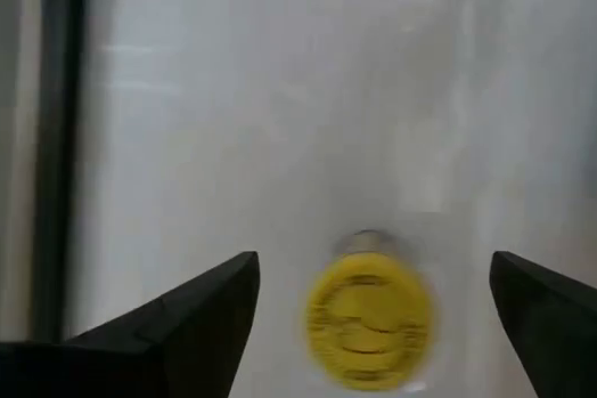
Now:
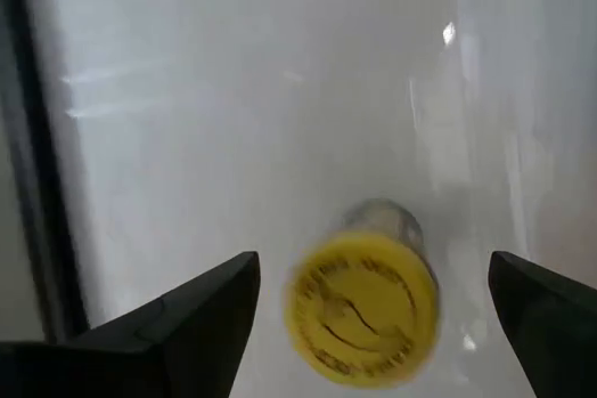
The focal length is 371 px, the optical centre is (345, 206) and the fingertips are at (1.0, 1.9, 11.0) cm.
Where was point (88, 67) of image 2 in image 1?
[131, 42]
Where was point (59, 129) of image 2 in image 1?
[88, 99]
